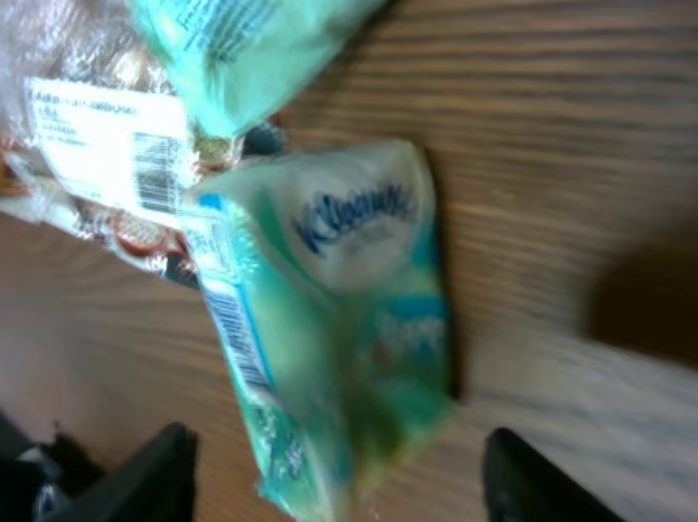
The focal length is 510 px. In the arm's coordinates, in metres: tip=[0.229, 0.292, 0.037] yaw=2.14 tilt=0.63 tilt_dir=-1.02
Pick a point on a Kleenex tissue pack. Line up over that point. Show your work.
Kleenex tissue pack: pixel (344, 325)
Going straight down, the gripper lands at: (423, 380)
Error right in the image: about -0.009 m
Error up in the image: about 0.019 m
Image right, in the arm's axes = (cos(yaw), sin(yaw)) = (cos(2.14), sin(2.14)) = (-0.539, 0.842)
Image up, in the arm's axes = (-sin(yaw), cos(yaw)) = (-0.842, -0.539)
Move = error right * image right + error up * image up = -0.009 * (-0.539, 0.842) + 0.019 * (-0.842, -0.539) = (-0.011, -0.018) m
Target = tip + move = (0.229, 0.292) + (-0.011, -0.018) = (0.218, 0.274) m
Distance to move = sqrt((-0.011)^2 + (-0.018)^2) = 0.021 m
Lined up before moving (within 0.02 m)? 0.021 >= 0.02, so no
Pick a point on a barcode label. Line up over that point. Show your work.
Barcode label: pixel (45, 129)
Going straight down, the gripper lands at: (423, 380)
Error right in the image: about -0.118 m
Error up in the image: about 0.047 m
Image right, in the arm's axes = (cos(yaw), sin(yaw)) = (cos(2.14), sin(2.14)) = (-0.539, 0.842)
Image up, in the arm's axes = (-sin(yaw), cos(yaw)) = (-0.842, -0.539)
Move = error right * image right + error up * image up = -0.118 * (-0.539, 0.842) + 0.047 * (-0.842, -0.539) = (0.024, -0.125) m
Target = tip + move = (0.229, 0.292) + (0.024, -0.125) = (0.253, 0.167) m
Distance to move = sqrt(0.024^2 + (-0.125)^2) = 0.127 m
Lined up before moving (within 0.02 m)? 0.127 >= 0.02, so no
